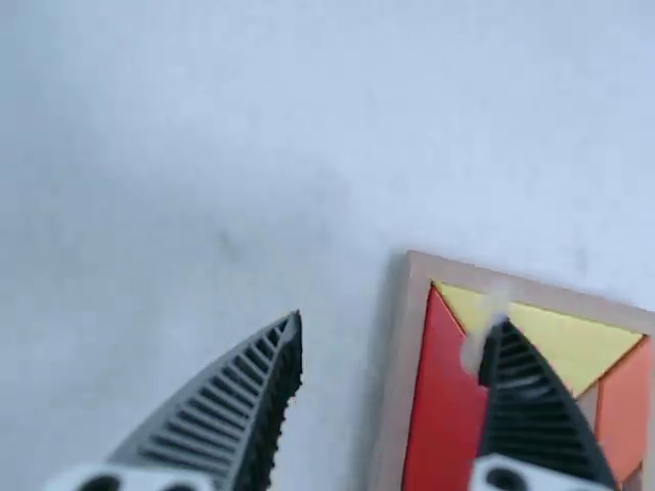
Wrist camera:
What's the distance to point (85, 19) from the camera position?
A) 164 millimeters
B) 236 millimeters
A)
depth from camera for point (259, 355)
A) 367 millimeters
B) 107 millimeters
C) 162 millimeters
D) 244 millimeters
B)
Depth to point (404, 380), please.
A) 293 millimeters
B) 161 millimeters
B)
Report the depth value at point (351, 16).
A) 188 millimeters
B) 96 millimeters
A)
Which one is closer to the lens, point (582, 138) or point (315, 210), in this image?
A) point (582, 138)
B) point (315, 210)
B)
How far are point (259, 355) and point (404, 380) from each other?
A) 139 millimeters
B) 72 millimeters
B)
